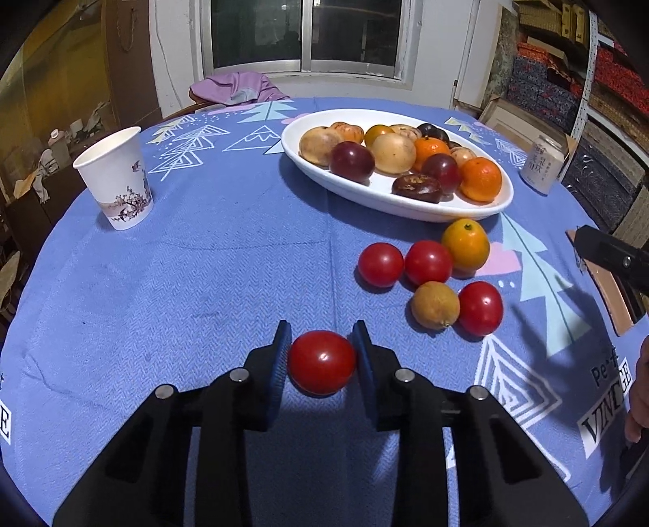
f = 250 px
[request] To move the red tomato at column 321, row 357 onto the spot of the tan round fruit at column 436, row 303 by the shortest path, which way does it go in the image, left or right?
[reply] right
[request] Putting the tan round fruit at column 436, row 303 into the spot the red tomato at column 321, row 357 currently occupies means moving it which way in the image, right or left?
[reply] left
